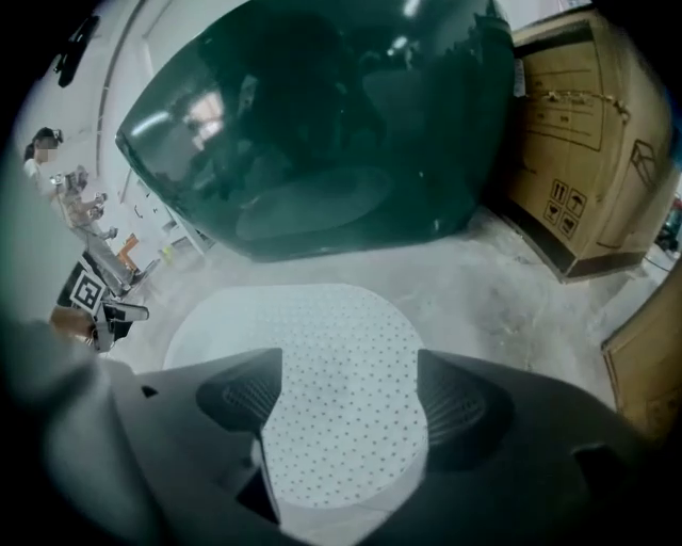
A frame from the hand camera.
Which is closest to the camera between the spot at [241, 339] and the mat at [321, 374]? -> mat at [321, 374]
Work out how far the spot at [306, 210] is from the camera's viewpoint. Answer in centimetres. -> 32.0
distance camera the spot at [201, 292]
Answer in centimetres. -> 48.6
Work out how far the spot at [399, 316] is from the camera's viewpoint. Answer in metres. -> 0.261
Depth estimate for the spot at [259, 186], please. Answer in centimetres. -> 27.8
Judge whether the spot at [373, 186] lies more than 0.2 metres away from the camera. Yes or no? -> Yes
